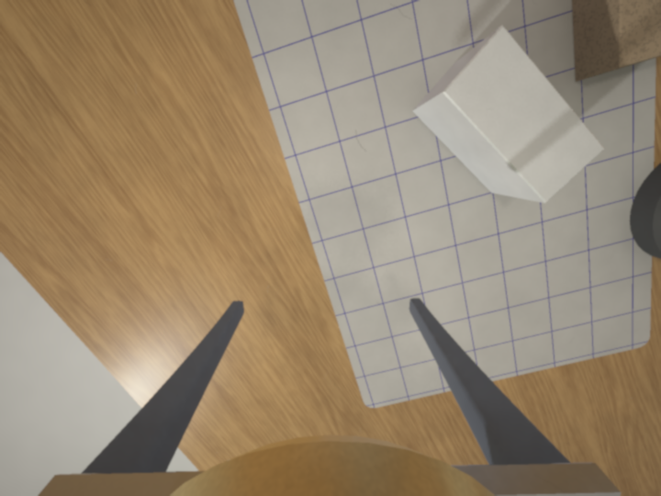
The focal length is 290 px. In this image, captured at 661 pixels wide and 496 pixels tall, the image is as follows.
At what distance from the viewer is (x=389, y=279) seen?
0.792ft

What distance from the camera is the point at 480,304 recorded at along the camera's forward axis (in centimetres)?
24.8

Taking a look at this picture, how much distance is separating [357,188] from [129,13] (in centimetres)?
18.8

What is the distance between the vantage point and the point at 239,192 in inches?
8.73

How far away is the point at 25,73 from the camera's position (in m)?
0.199

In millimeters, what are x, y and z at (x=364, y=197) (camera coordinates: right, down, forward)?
(26, -38, 222)

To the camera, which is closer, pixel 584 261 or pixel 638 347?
pixel 584 261

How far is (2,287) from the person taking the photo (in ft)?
3.512

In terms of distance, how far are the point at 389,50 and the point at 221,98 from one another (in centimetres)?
11.9

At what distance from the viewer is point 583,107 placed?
0.668 feet

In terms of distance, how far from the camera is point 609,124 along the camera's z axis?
207mm

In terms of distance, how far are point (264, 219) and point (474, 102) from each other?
157 millimetres

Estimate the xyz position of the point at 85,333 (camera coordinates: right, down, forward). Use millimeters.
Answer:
(-217, 76, 258)

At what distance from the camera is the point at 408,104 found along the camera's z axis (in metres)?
0.204

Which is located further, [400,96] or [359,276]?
[359,276]

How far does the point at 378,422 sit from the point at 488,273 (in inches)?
6.98
